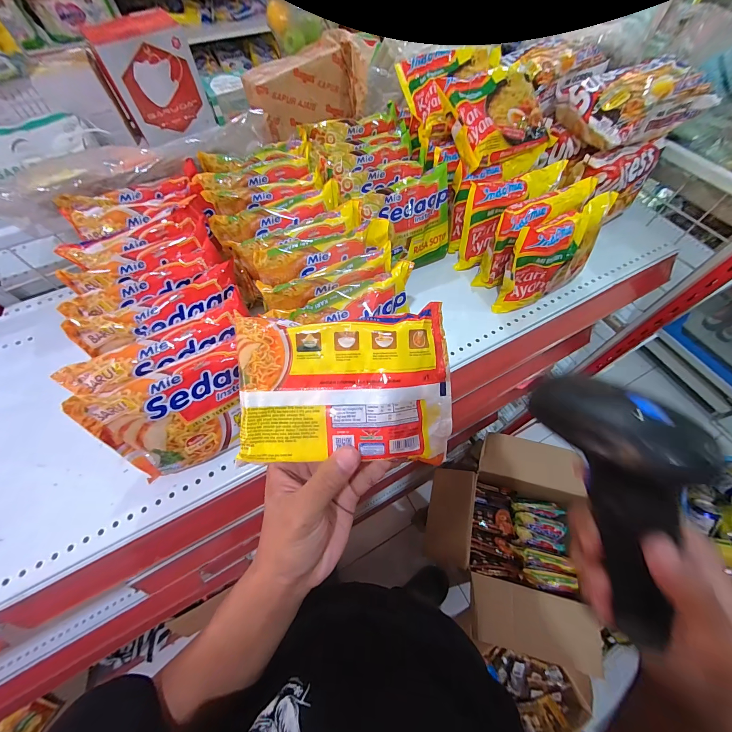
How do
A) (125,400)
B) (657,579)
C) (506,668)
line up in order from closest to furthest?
(657,579), (125,400), (506,668)

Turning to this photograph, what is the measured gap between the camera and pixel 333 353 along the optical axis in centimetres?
20.7

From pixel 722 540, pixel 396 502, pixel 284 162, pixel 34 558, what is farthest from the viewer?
pixel 396 502

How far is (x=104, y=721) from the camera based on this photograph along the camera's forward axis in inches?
9.13

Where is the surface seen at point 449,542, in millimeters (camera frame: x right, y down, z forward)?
(208, 441, 770)

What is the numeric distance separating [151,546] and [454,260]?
0.483m

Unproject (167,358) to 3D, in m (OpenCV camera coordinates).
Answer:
(-0.170, -0.006, 0.263)

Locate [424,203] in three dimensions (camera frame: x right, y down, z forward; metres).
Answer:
(0.072, -0.202, 0.382)

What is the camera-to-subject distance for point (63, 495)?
0.291m

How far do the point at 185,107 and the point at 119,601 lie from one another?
2.955 ft

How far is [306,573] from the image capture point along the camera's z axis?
21.9 cm

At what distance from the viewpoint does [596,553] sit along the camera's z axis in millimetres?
198

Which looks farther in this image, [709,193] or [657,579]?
[709,193]

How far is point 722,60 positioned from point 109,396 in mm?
850

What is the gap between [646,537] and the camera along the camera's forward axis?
16.7 cm

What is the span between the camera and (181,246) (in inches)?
12.35

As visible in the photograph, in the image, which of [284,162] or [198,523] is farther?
[284,162]

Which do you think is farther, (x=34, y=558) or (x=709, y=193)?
(x=709, y=193)

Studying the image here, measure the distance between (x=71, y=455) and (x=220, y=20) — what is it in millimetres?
1708

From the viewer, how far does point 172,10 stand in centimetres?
113.2

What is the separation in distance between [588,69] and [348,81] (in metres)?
0.334

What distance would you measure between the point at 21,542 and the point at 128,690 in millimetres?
157

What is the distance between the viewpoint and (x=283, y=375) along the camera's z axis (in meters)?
0.208
